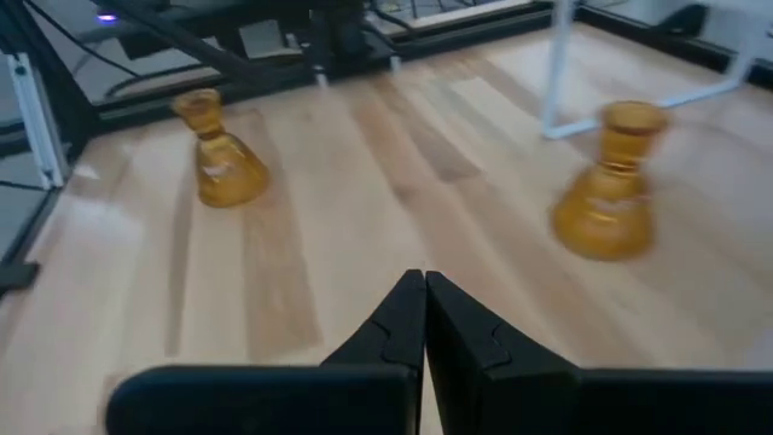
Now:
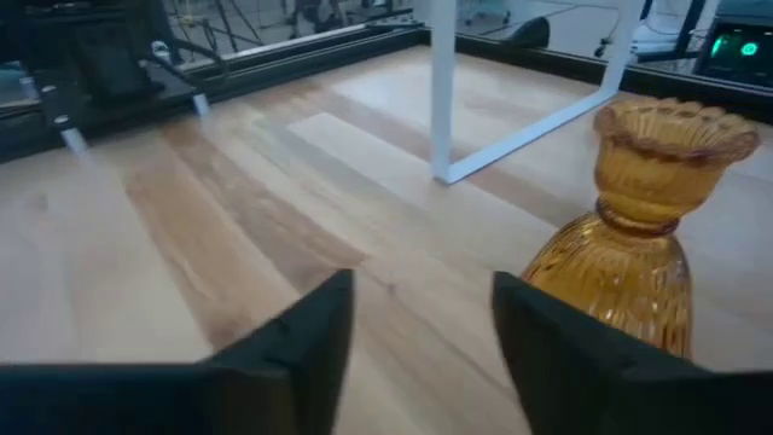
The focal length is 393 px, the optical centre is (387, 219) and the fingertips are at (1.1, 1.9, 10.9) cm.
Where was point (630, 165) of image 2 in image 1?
[610, 133]
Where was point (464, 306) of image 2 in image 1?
[531, 205]
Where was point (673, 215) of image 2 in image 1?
[630, 160]
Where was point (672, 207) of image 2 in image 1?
[629, 156]
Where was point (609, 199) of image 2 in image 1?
[602, 150]
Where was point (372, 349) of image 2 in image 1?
[474, 212]
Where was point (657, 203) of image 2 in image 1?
[622, 153]
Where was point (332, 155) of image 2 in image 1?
[476, 108]
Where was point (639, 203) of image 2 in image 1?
[613, 153]
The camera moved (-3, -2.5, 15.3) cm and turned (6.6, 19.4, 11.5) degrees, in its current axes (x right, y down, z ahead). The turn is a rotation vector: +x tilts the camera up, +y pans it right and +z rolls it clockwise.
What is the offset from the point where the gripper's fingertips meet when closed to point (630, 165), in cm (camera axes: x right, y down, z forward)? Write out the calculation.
Match in image 1: (610, 133)
Lens distortion: small
Corrected for the turn = (610, 133) rotated by (-6.6, -19.4, -11.5) degrees = (442, 162)
Shift in x = 442 - 630 = -188 px
Pixels from centre = 442 - 387 = 55 px
Depth = (focal length · move right - pixels from centre · move ahead) / shift = (393 · (-3) - 55 · 15.3) / (-188) = (-1179 - 841.5) / (-188) = -2020.5 / (-188) = 10.7 cm
Right of the camera = (x - centre x) · depth / focal length = (630 - 387) · 10.7 / 393 = 6.6 cm
Down from the camera = (y - centre y) · depth / focal length = (165 - 219) · 10.7 / 393 = -1.5 cm
From the fingertips = (right, down, depth) - fingertips = (6.6, -1.5, 10.7) - (1.1, 1.9, 10.9) = (5.5, -3.4, -0.2) cm
If I closed now, would that point be between the fingertips? no
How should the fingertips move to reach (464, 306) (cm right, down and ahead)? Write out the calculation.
Match in image 1: (531, 205)
Lens distortion: small
Corrected for the turn = (531, 205) rotated by (-6.6, -19.4, -11.5) degrees = (392, 236)
Shift in x = 392 - 464 = -72 px
Pixels from centre = 392 - 387 = 5 px
Depth = (focal length · move right - pixels from centre · move ahead) / shift = (393 · (-3) - 5 · 15.3) / (-72) = (-1179 - 76.5) / (-72) = -1255.5 / (-72) = 17.4 cm
Right of the camera = (x - centre x) · depth / focal length = (464 - 387) · 17.4 / 393 = 3.4 cm
Down from the camera = (y - centre y) · depth / focal length = (306 - 219) · 17.4 / 393 = 3.9 cm
From the fingertips = (right, down, depth) - fingertips = (3.4, 3.9, 17.4) - (1.1, 1.9, 10.9) = (2.3, 2.0, 6.5) cm
If I closed now, would that point be between the fingertips? no
